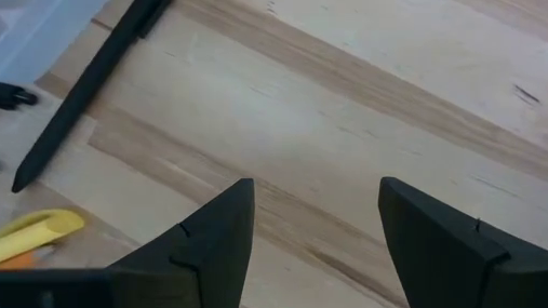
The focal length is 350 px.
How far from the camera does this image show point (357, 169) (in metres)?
0.166

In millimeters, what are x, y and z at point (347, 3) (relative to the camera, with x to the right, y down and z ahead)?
(36, -73, 166)

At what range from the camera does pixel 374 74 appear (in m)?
0.164

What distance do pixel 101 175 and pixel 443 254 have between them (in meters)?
0.170

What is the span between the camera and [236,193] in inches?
3.62

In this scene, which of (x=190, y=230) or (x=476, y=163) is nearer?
(x=190, y=230)

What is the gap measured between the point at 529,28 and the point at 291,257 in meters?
0.154

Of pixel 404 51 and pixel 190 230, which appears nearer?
pixel 190 230

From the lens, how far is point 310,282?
0.557 ft

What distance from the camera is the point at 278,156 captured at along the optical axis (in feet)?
0.564

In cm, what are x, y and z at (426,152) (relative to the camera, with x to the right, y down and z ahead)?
(7.1, 0.0, 16.0)

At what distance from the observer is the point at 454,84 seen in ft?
0.518

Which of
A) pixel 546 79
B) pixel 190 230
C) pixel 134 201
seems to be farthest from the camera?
pixel 134 201

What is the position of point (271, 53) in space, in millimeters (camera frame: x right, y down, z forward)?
(-1, -49, 172)

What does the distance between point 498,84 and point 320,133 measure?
0.085 metres

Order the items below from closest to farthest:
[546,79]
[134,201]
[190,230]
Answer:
1. [190,230]
2. [546,79]
3. [134,201]

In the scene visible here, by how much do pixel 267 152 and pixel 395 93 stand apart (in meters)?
0.067

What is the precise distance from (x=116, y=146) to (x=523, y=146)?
19.7 centimetres

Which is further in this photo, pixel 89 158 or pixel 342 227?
pixel 89 158

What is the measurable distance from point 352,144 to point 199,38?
93mm

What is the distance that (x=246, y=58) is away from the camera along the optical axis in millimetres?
174

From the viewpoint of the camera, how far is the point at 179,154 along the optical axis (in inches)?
7.09

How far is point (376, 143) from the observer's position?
6.46 inches
